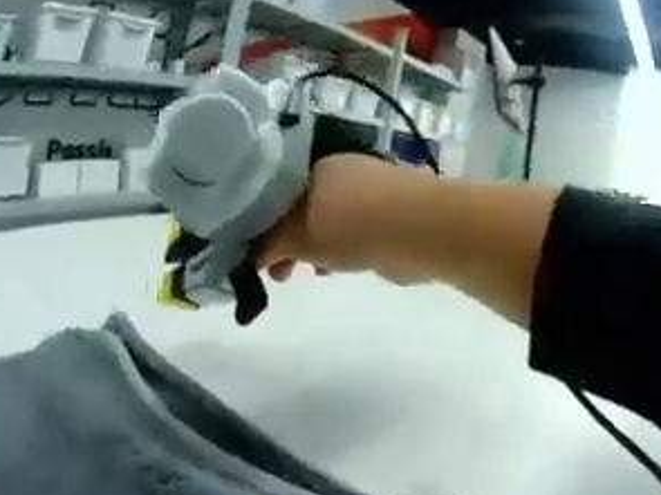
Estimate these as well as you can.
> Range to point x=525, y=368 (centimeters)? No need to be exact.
34 centimeters
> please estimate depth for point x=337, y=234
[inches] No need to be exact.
8 inches
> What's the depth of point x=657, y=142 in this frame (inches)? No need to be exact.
174 inches
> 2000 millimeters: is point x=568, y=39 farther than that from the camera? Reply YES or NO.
YES
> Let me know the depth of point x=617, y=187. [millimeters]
4741 millimeters
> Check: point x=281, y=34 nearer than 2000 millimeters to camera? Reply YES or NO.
NO
